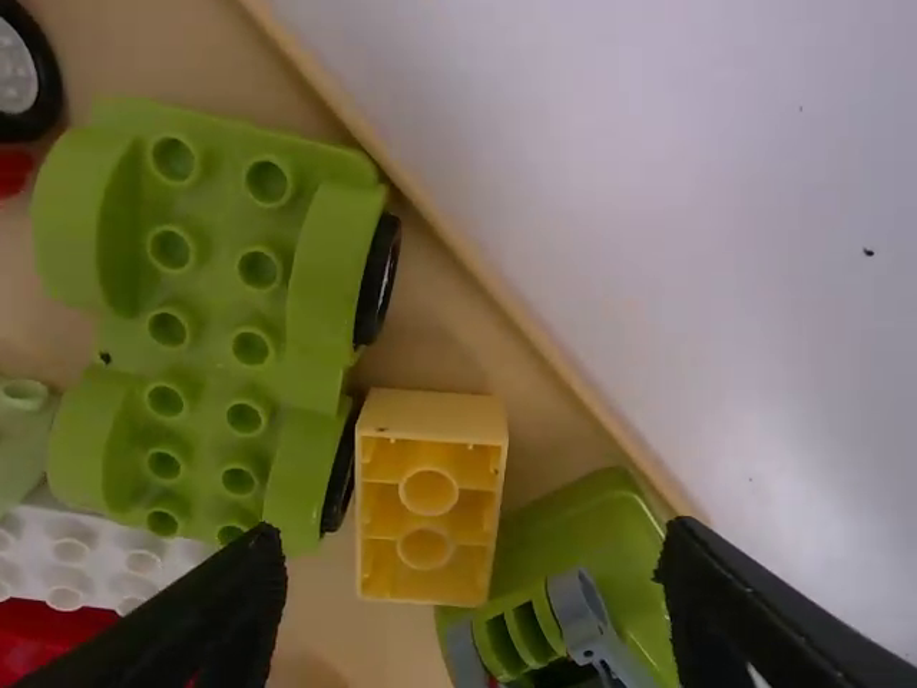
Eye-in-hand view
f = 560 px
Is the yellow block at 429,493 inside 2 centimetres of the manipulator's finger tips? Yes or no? No.
